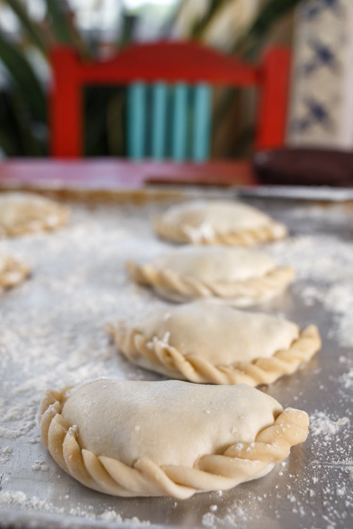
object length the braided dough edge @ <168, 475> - 122 millimeters.
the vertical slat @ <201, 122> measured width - 32 millimeters.
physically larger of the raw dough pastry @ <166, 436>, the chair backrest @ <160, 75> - The chair backrest.
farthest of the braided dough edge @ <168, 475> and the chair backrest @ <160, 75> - The chair backrest.
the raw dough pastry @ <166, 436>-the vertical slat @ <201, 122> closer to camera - The raw dough pastry.
